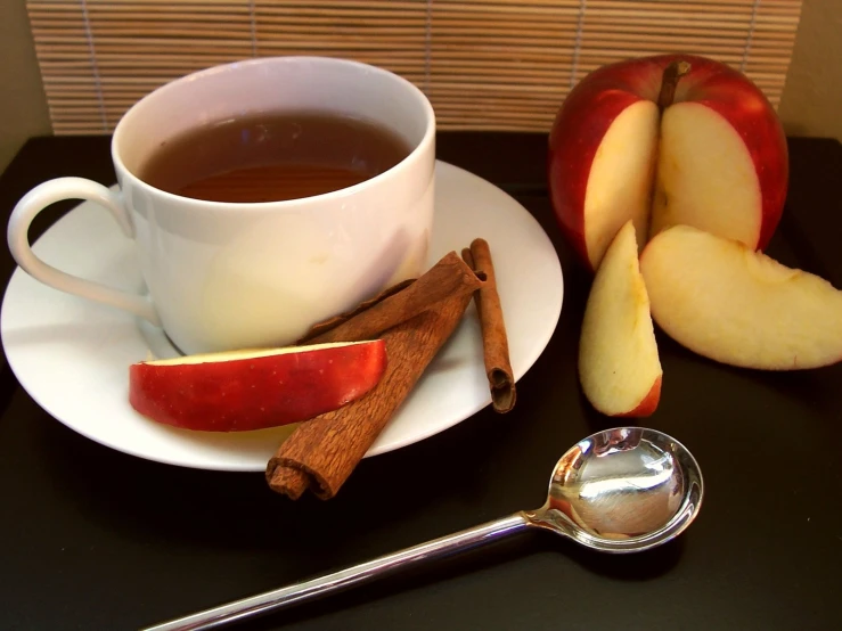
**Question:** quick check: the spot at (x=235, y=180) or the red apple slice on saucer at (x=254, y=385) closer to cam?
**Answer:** The red apple slice on saucer at (x=254, y=385).

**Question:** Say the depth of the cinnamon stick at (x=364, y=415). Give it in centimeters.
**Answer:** 30.7 cm.

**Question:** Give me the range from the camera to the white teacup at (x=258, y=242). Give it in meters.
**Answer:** 0.309 m.

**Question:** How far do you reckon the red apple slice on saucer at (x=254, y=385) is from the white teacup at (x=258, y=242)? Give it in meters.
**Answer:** 0.037 m.

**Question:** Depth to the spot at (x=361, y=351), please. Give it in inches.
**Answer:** 12.4 in.

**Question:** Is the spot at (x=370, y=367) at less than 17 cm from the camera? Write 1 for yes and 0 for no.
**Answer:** 0

